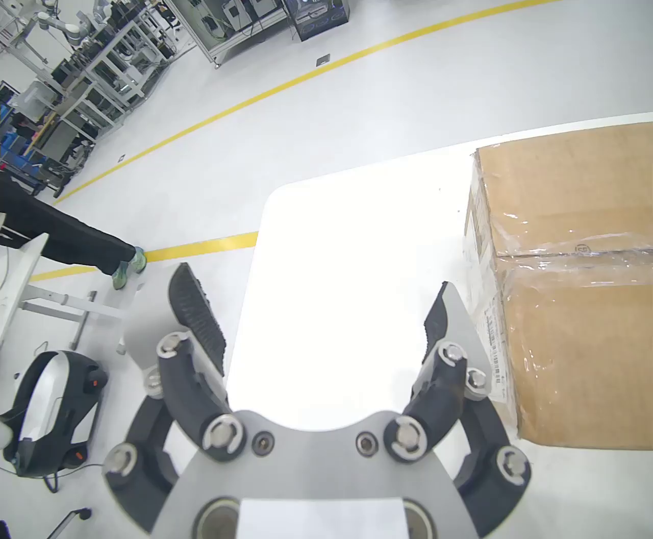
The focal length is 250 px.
For the spot at (376, 66) versus the spot at (205, 76), closer to the camera is the spot at (376, 66).
The range from the camera to the spot at (324, 5) is one hundred eighty-nine centimetres.
Comparing how far the spot at (200, 231) and the spot at (229, 144) are from the camera, the nearer is the spot at (200, 231).
A string stretched from the spot at (229, 144) to the spot at (205, 76) would measure one hundred sixty-five centimetres.
The actual distance between the spot at (200, 231) and the spot at (376, 66) is close to one hundred sixty-four centimetres.
Comparing the spot at (187, 232) and the spot at (224, 14), the smaller distance from the camera belongs to the spot at (187, 232).
The 3D distance between the spot at (187, 232) and the spot at (224, 14) comes to two hundred forty-six centimetres.
